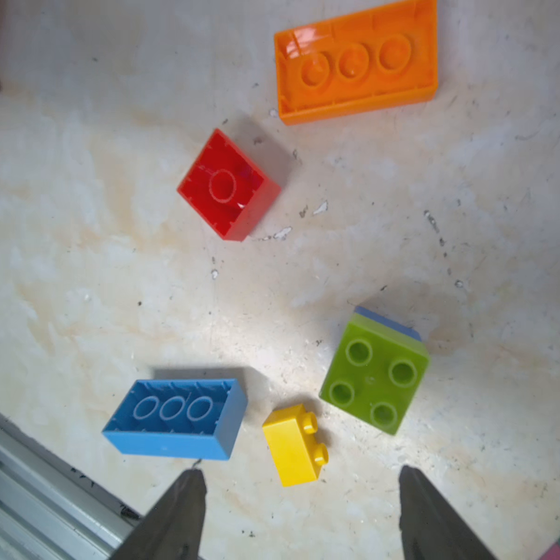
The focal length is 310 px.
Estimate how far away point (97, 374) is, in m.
0.197
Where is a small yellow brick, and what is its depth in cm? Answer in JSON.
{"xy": [296, 444], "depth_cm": 15.1}
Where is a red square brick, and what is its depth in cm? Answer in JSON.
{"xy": [229, 184], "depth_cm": 14.0}
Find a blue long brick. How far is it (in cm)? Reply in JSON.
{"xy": [175, 416], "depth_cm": 15.4}
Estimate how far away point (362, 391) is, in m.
0.117
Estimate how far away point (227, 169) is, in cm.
13.8
